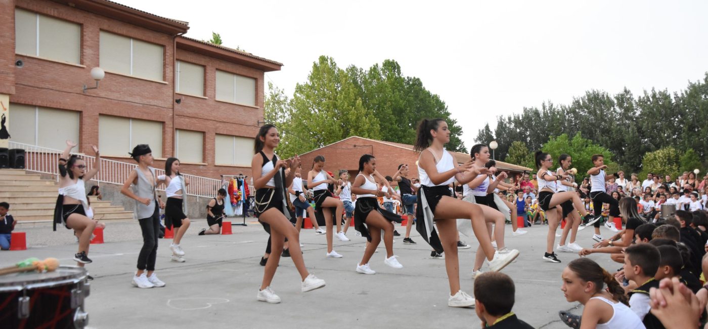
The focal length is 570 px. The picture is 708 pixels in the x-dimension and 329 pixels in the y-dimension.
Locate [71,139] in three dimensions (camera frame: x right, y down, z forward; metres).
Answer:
(-11.13, -0.99, 22.42)

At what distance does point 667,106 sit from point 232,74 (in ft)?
167

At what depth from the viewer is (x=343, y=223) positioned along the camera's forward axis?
20156 mm

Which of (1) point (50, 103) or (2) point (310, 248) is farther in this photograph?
(1) point (50, 103)

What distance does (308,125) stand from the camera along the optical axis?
50.8 metres

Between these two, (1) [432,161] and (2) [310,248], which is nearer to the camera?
(1) [432,161]

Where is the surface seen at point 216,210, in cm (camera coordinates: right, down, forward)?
(-369, 123, 1528)

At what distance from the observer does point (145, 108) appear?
25.0m

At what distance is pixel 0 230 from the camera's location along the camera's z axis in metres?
11.1

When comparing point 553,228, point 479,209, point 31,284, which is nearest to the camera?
point 31,284

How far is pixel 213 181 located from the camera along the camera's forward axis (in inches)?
1038

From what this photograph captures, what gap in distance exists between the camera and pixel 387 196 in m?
10.5

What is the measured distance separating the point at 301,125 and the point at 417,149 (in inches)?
1803

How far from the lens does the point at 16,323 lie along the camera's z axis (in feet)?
8.75

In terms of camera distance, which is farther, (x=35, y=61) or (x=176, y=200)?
(x=35, y=61)

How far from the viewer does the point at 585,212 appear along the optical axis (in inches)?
392

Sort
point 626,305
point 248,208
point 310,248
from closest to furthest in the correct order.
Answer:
point 626,305, point 310,248, point 248,208

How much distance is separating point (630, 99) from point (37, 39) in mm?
63959

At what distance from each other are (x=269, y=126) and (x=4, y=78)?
17.2 meters

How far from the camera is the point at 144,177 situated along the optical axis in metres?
7.09

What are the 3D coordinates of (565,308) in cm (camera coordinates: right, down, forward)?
(192, 131, 516)

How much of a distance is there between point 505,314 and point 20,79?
2230 centimetres

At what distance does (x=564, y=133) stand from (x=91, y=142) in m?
59.6
